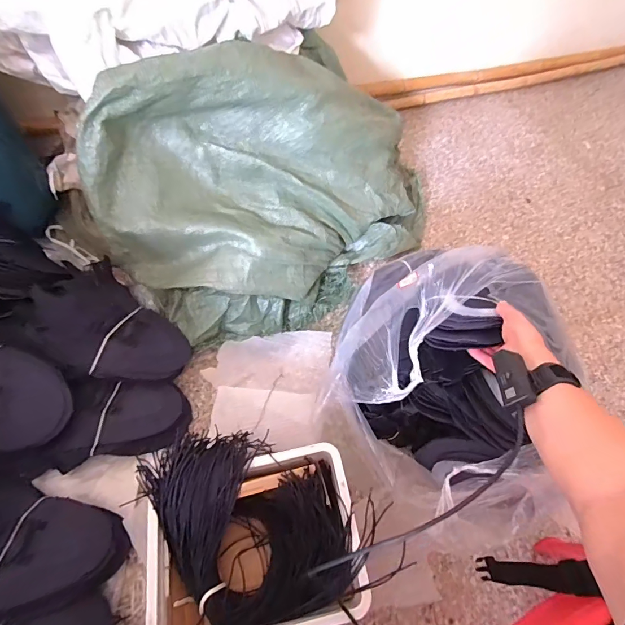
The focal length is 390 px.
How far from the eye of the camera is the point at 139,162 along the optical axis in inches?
32.15

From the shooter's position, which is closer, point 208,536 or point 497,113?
point 208,536

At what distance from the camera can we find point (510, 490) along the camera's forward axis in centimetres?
59.7

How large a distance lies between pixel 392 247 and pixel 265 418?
56.4 cm

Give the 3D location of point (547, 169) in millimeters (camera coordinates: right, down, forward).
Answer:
(798, -480, 1297)

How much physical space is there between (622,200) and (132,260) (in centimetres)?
144.8

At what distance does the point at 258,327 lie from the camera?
2.883 ft

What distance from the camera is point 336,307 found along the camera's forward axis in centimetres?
97.7

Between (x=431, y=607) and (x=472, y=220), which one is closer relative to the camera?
(x=431, y=607)

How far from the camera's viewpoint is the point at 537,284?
63.4 cm

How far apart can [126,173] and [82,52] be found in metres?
0.19

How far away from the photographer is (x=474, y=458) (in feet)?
2.07

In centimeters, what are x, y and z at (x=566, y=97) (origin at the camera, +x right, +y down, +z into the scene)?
(100.2, -84.2, 152.1)

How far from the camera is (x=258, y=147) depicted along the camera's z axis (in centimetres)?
83.5

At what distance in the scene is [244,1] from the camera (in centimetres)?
79.7

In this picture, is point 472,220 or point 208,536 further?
point 472,220

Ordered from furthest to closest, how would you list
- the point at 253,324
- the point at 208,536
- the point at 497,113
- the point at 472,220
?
the point at 497,113 > the point at 472,220 > the point at 253,324 > the point at 208,536

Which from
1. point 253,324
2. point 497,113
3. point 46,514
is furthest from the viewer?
point 497,113

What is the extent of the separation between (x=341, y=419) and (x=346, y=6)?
3.936ft

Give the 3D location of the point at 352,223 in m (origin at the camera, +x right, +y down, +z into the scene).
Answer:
(0.098, -0.213, 0.956)

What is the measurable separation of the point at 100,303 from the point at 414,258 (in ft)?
2.03

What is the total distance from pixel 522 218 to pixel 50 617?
1.39 metres

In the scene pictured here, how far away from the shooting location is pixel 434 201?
1.19 m
